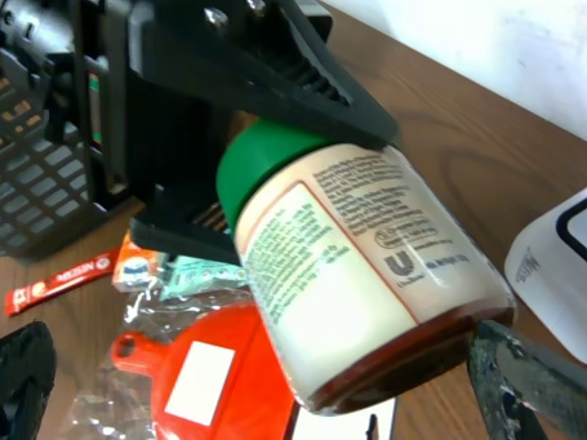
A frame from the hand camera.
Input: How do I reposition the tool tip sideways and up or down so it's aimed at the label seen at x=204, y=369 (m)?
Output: Aligning the claw with the label seen at x=204, y=369 in the end effector's frame takes 0.043 m left and 0.200 m down.
